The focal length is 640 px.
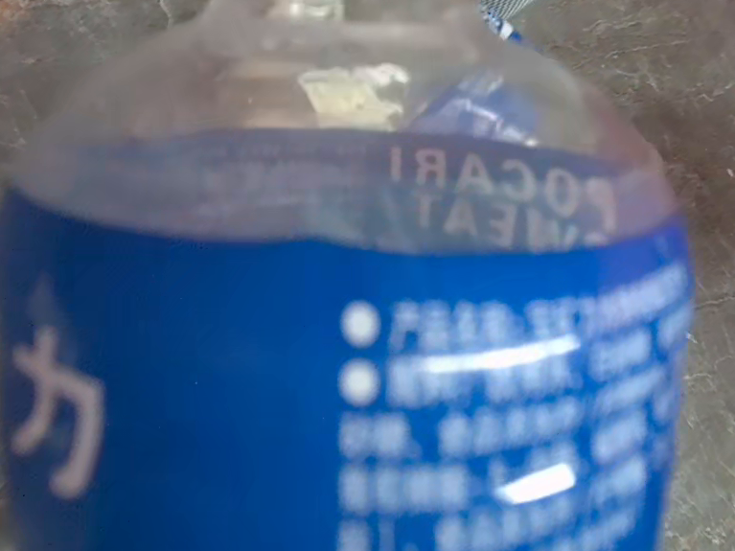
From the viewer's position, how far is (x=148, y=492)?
0.155 feet

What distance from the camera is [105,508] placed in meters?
0.05

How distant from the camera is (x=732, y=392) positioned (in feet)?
1.28

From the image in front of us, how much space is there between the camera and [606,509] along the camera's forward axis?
0.06 metres
